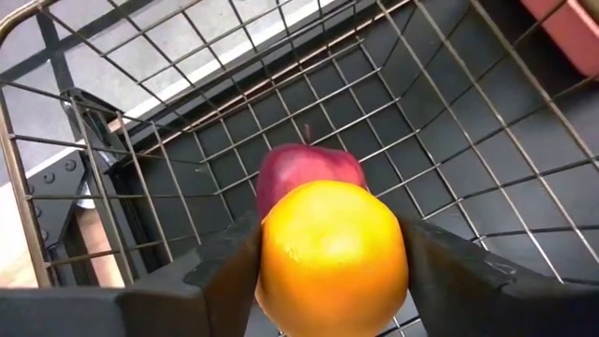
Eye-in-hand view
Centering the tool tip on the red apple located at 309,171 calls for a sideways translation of 0.7 cm to the left.
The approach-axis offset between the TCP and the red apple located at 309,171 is 5.6 cm.
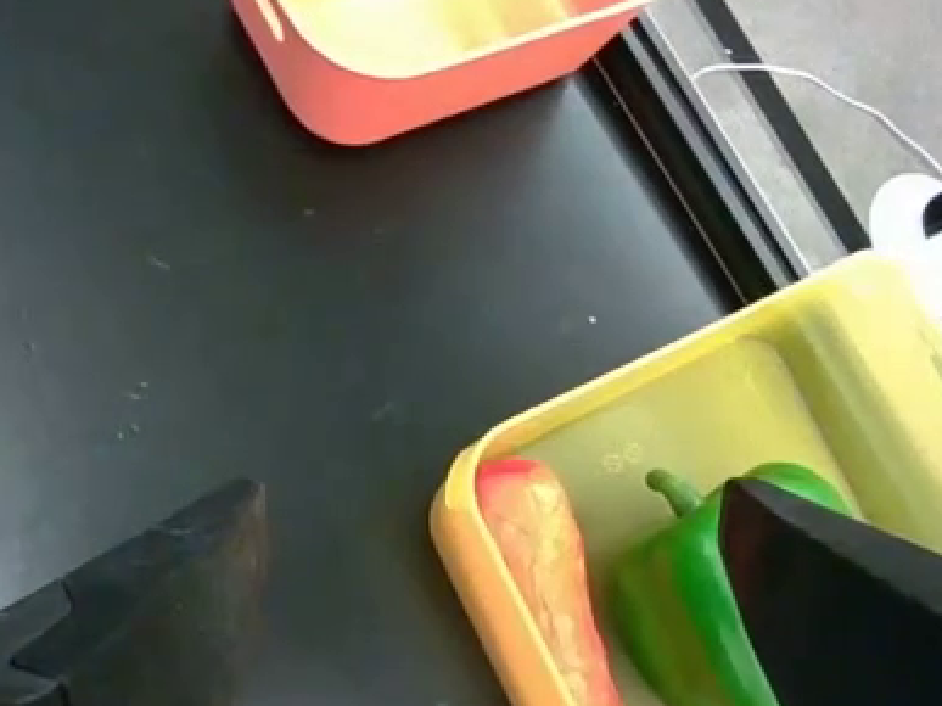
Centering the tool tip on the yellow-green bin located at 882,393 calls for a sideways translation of 15.5 cm to the right.
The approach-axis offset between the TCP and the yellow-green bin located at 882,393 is 18.0 cm.
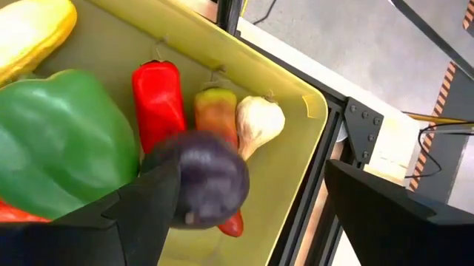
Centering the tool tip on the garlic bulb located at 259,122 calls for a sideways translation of 0.9 cm to the right.
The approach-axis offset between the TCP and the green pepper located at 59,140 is 1.3 cm.
